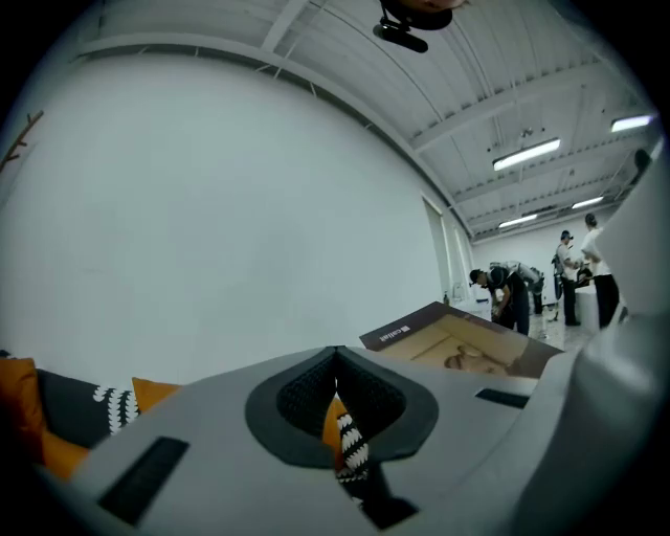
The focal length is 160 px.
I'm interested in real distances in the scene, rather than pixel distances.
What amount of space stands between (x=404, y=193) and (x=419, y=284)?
3.227 feet

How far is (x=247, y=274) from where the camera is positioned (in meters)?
0.523

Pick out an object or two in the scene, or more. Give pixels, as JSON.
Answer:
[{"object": "book", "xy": [461, 338]}]

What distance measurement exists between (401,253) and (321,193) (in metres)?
0.762

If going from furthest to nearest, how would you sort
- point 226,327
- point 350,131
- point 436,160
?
1. point 436,160
2. point 350,131
3. point 226,327

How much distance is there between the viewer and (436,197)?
2.467 metres

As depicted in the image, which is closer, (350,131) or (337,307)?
(337,307)

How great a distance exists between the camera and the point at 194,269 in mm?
417

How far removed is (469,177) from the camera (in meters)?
2.116

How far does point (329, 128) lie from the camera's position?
3.268 feet

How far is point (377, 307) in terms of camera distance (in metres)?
0.897

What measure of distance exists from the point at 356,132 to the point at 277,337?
1795 mm

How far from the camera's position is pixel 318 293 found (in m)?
0.683

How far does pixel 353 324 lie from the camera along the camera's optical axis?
766mm

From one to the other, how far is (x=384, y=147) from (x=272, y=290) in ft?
6.622

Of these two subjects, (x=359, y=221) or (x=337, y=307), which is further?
(x=359, y=221)

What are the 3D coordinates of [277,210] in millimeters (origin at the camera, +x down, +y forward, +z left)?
(-263, 640, 244)

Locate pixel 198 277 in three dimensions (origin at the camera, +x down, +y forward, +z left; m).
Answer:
(0.021, 0.421, 0.441)
